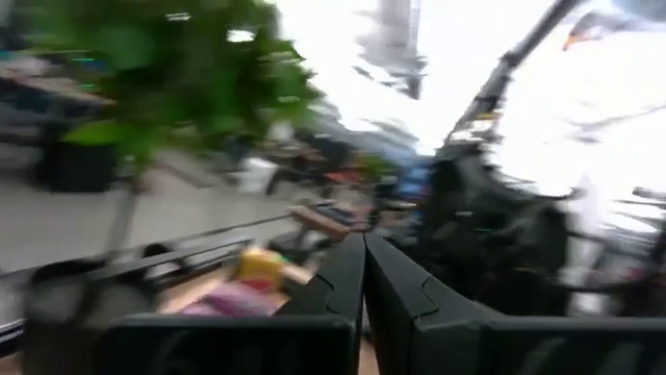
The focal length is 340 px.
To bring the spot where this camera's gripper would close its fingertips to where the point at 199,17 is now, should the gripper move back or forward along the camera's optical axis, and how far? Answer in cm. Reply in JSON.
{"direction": "forward", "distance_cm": 11.2}

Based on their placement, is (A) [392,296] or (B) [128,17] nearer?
(A) [392,296]

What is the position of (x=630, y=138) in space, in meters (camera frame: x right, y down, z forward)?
(2.885, -0.512, 3.261)

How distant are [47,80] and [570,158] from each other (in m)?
4.90

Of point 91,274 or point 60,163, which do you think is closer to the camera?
point 91,274

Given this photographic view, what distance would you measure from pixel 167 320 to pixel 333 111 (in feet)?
16.20

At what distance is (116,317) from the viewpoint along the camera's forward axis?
1.060 feet

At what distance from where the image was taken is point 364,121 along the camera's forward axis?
15.409 ft

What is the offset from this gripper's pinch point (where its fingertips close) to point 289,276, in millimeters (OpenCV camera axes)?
(-114, 177, 660)

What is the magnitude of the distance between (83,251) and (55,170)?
1104 mm

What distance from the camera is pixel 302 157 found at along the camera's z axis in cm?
520.2

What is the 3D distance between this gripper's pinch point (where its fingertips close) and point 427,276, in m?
0.04

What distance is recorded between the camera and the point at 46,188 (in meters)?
2.81

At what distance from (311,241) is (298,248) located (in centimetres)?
13.1

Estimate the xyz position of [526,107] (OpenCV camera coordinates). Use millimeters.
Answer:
(2044, -885, 3585)

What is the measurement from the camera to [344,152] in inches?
190.66

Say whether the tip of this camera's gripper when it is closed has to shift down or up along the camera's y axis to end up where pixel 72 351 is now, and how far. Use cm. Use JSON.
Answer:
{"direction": "down", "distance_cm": 11.8}

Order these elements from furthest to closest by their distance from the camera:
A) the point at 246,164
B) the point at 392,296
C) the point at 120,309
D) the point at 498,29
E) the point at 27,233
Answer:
the point at 246,164
the point at 498,29
the point at 27,233
the point at 120,309
the point at 392,296

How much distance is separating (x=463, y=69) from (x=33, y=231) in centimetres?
423.8

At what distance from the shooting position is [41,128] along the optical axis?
2930 millimetres

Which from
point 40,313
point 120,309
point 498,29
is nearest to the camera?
point 40,313

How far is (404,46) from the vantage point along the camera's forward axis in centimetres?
411.8

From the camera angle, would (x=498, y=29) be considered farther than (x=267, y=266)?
Yes

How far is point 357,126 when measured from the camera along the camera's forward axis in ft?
15.55

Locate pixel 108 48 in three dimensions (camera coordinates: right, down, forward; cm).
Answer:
(-14.0, -8.7, 20.5)

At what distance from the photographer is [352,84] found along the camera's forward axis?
4674mm

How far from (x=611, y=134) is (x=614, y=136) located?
0.03 m
